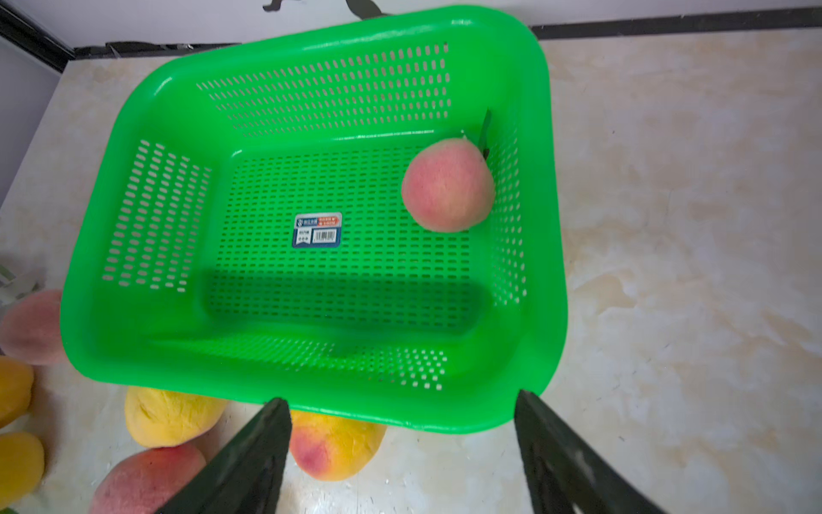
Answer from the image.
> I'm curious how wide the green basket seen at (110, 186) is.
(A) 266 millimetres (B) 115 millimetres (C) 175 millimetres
(A)
